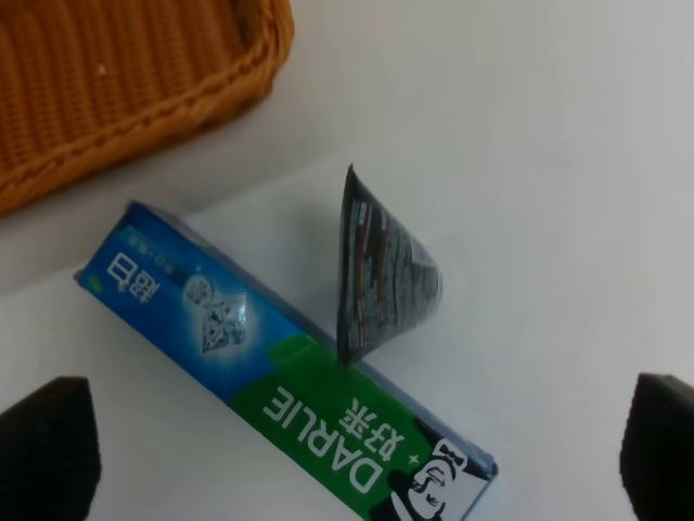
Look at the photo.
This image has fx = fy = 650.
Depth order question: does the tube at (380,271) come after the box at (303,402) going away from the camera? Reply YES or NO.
NO.
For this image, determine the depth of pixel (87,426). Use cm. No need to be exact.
Somewhere near 11 centimeters.
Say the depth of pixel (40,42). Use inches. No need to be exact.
About 17 inches.
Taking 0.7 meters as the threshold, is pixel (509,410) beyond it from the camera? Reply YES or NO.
NO.
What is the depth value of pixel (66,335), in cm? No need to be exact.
Somewhere near 41 centimeters.
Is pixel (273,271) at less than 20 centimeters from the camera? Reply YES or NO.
NO.
